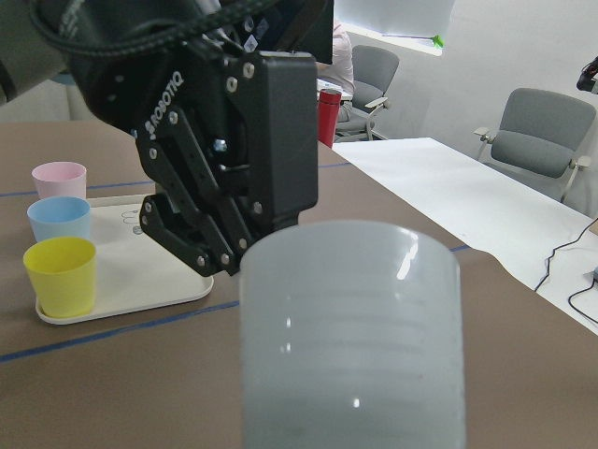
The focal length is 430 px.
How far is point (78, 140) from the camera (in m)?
1.02
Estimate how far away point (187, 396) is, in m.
0.47
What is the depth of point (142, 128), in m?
0.22
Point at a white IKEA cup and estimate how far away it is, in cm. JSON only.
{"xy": [351, 340], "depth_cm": 12.1}
